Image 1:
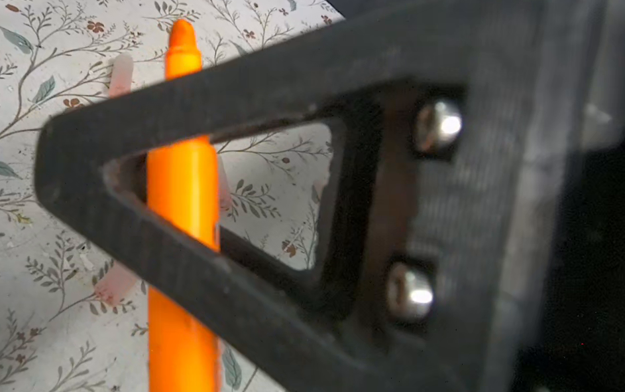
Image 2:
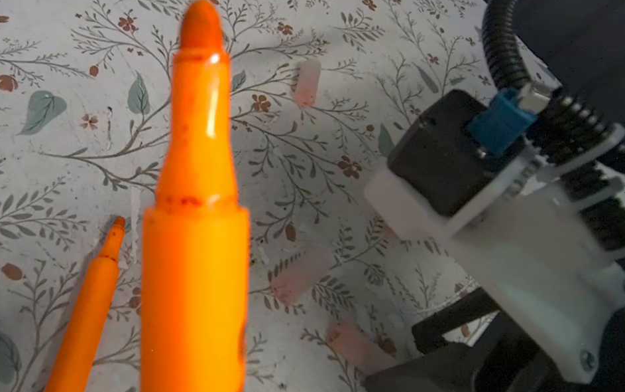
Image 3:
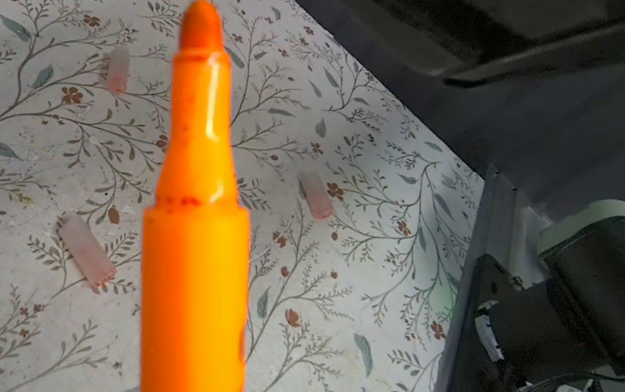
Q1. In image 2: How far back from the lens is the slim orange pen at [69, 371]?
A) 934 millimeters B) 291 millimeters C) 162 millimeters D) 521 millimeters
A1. C

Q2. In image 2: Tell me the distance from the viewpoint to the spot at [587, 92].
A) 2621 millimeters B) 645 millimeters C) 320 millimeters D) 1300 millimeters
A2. B

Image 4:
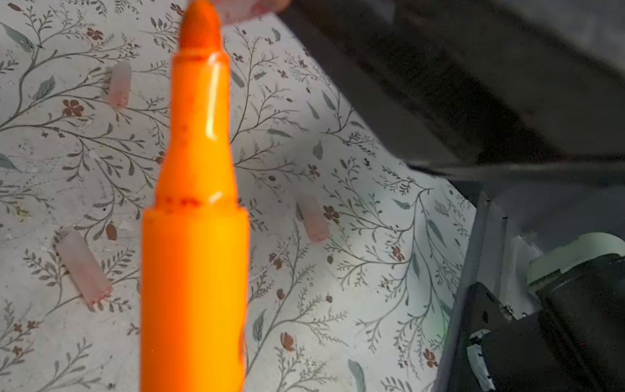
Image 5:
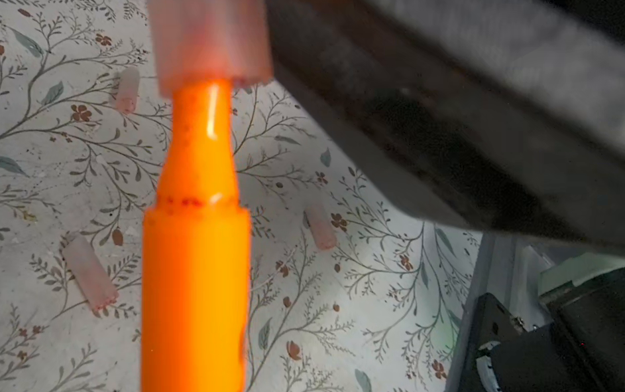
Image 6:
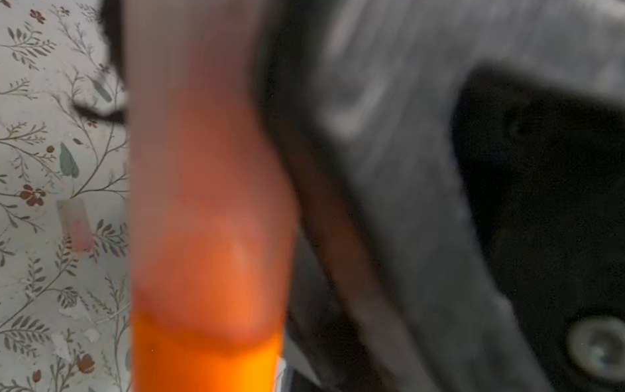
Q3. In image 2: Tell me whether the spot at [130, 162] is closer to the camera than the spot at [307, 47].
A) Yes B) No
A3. A

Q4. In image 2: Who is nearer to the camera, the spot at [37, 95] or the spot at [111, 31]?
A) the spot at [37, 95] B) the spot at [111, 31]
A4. A

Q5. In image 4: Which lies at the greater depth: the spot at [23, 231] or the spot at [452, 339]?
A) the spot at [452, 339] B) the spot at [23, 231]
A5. A

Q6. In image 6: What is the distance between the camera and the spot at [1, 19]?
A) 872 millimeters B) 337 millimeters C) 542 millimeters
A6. B

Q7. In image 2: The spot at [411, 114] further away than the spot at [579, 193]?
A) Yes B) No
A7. A

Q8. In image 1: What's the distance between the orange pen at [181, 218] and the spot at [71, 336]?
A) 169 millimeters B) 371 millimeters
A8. A

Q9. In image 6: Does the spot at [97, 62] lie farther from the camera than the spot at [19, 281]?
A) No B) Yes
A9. B

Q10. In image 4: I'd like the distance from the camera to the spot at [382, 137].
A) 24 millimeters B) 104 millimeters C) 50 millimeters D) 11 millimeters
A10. B

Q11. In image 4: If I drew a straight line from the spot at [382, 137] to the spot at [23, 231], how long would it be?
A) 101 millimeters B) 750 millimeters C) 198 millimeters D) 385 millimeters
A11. C

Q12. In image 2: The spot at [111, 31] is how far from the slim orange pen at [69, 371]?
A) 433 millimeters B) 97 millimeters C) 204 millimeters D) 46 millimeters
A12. C

